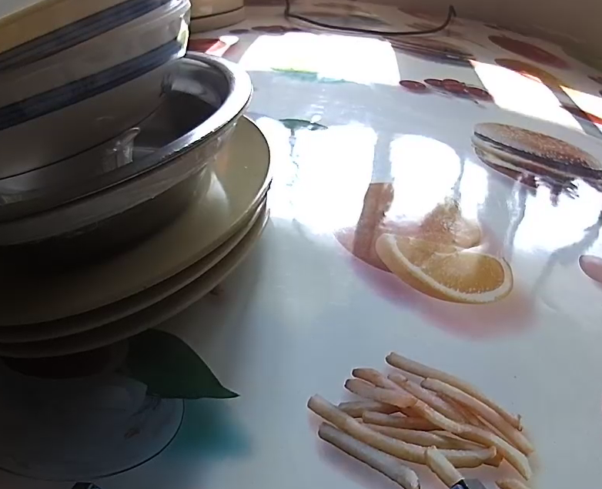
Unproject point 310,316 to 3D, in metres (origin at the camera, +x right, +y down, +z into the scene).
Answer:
(0.003, 0.024, 0.157)

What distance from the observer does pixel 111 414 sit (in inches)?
4.99

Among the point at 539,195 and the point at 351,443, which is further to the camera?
the point at 539,195

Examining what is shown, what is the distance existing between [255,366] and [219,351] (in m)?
0.013

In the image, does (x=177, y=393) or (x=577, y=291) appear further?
(x=577, y=291)

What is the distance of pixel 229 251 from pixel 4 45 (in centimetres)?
9.3

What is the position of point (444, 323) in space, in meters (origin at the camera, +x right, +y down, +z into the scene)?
(0.049, 0.026, 0.156)

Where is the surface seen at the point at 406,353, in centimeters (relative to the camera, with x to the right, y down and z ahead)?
(3.4, 3.4, 14.6)

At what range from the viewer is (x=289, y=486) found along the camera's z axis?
0.366ft

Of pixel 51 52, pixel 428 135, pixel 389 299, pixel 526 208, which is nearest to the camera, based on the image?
pixel 51 52

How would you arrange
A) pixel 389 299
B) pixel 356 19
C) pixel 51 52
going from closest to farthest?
1. pixel 51 52
2. pixel 389 299
3. pixel 356 19

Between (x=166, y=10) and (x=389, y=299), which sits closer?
(x=166, y=10)

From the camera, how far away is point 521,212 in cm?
21.1

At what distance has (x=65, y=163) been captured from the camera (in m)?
0.125

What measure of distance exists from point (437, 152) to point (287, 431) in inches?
7.05

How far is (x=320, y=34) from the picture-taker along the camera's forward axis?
1.407 feet

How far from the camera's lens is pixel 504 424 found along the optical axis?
0.126 m

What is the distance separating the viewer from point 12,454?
11.4 cm

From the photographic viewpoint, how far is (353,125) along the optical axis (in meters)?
0.268

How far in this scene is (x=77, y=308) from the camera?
0.385 ft

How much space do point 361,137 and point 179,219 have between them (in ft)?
0.469

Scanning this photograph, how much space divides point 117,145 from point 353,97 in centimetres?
19.9

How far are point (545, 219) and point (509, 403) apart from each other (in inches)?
4.38
